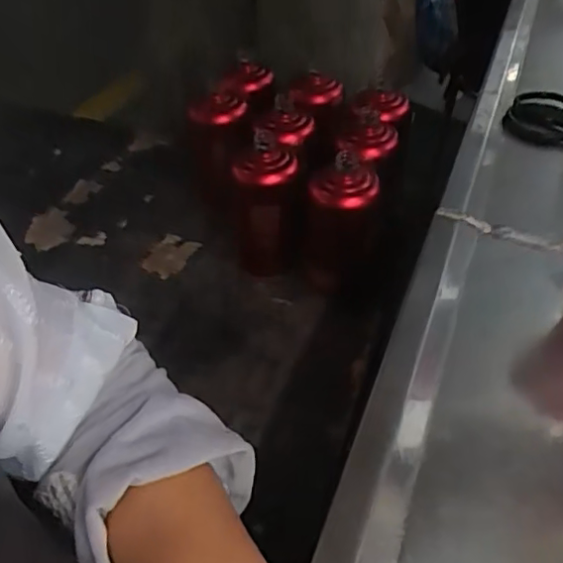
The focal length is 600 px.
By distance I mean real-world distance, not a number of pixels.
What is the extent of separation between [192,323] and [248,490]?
37.3cm

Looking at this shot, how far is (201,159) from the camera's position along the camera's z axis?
0.841 meters

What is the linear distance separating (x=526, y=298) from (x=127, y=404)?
14.36 inches

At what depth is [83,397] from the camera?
0.322 m

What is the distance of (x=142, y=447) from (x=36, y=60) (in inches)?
50.49

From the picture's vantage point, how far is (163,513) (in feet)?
0.977

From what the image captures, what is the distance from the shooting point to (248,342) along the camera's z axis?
69.9 cm

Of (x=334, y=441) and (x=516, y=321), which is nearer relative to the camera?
(x=516, y=321)

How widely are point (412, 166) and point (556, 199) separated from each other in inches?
14.09

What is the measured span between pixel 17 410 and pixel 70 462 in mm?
53

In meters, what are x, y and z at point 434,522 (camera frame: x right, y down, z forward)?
(0.093, 0.146, 0.362)

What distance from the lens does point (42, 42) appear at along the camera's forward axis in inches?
51.57

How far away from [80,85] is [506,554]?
1.247 m

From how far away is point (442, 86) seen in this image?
4.660 feet

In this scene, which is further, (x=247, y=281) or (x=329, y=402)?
(x=247, y=281)

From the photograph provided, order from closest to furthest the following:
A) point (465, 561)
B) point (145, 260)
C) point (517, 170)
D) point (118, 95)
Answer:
point (465, 561) → point (517, 170) → point (145, 260) → point (118, 95)

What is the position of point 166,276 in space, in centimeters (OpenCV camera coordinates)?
(-15.0, -0.7, 77.6)

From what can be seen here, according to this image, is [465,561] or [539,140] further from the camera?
[539,140]

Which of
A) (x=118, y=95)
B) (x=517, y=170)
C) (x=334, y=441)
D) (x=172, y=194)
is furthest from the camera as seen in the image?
(x=118, y=95)

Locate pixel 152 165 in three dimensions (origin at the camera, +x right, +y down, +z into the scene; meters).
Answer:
(-0.205, -0.185, 0.945)

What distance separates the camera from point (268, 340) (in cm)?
70.0

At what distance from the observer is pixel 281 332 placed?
70.8 centimetres

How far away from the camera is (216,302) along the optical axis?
738mm
